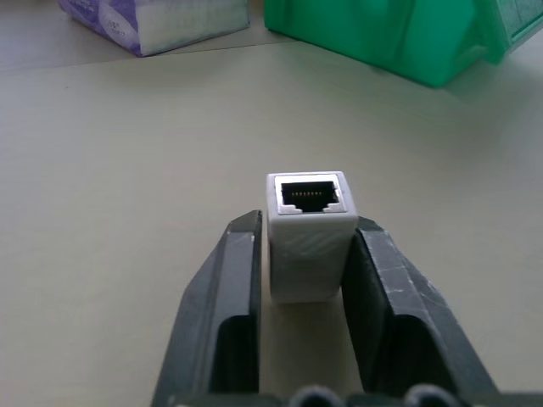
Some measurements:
the point at x=445, y=303 distance from lens (inches) = 2.4
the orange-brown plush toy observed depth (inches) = No orange-brown plush toy visible.
